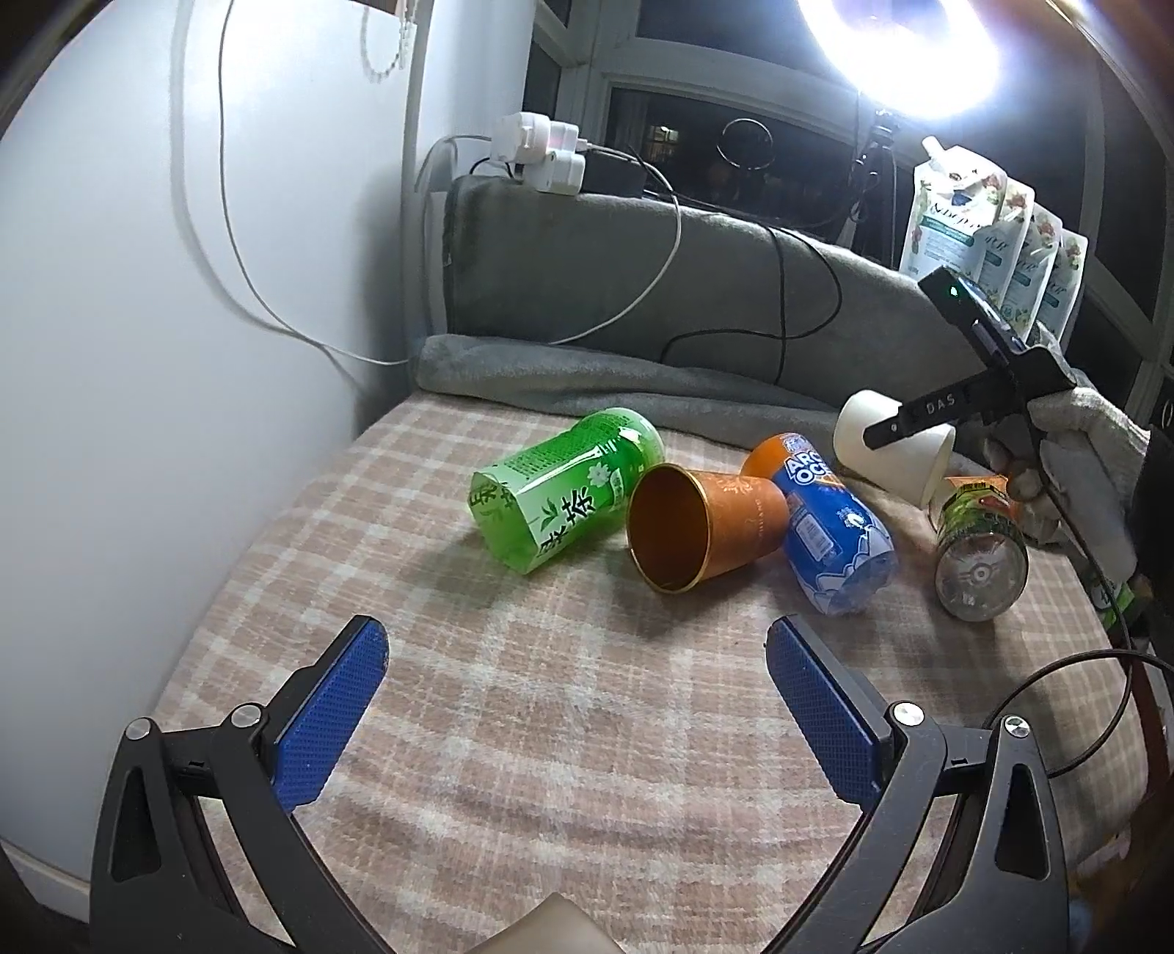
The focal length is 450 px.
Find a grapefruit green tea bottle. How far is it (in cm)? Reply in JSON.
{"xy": [540, 498], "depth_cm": 22.6}
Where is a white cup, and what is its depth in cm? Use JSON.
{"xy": [907, 468], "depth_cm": 27.6}
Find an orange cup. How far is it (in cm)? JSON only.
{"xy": [690, 531], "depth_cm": 27.5}
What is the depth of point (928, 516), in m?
0.347
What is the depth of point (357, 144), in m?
0.269
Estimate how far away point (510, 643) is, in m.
0.215
